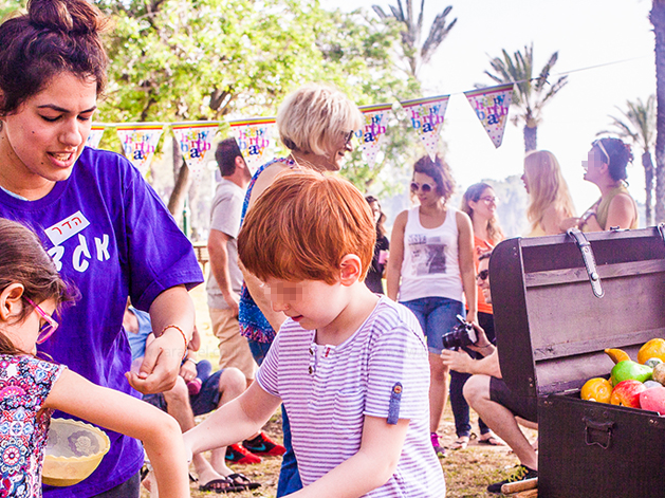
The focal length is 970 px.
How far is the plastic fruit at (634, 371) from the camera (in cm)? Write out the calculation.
Edge pixels: (610, 377), (653, 370)
Real size ≈ 12.1 cm
Size in the image = √((653 − 610)² + (377 − 370)²) = 44 px
Depth = focal length × real size ÷ size in the image = 970 × 12.1 ÷ 44 = 266.8 cm
